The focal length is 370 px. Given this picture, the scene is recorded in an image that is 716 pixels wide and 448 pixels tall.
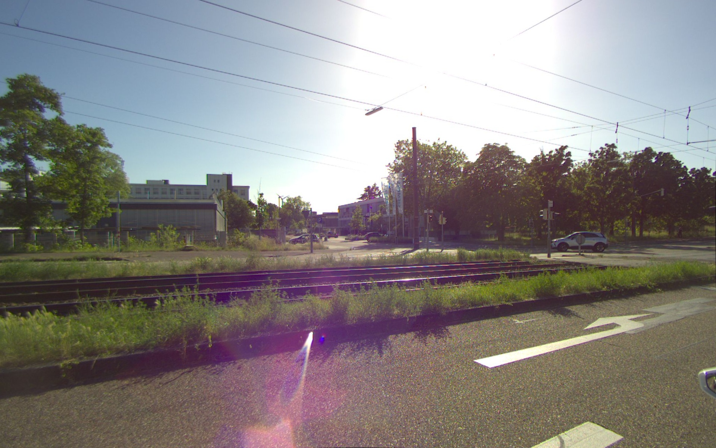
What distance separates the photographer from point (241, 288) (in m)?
8.46

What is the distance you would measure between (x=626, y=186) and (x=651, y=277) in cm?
5157

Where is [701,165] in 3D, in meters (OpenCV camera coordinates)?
(66.44, -11.44, 71.65)

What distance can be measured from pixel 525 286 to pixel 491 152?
4792cm

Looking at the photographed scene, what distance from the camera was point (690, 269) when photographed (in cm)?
1174

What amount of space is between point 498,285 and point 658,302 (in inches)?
129

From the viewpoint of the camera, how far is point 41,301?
692 centimetres

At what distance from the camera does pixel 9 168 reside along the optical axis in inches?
860

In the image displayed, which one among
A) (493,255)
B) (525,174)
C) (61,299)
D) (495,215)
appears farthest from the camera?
(525,174)

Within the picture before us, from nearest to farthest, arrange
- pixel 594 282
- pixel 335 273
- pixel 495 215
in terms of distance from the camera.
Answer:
pixel 594 282 → pixel 335 273 → pixel 495 215

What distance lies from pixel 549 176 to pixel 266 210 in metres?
37.9

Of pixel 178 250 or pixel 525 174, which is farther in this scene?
pixel 525 174

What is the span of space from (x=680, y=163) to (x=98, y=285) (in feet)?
280

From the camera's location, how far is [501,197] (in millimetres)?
43841

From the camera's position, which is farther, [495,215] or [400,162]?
[400,162]

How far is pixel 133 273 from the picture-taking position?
10353 millimetres

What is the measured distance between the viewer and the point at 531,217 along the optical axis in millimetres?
47463

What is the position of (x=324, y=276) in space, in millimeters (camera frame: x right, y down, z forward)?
(-1079, 1420, 10891)

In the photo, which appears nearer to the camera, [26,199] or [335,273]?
[335,273]

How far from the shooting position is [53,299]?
6.95 metres

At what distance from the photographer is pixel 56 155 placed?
21.5 m

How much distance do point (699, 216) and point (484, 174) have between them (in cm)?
5396

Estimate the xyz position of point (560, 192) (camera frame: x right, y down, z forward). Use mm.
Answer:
(27723, -4513, 50942)
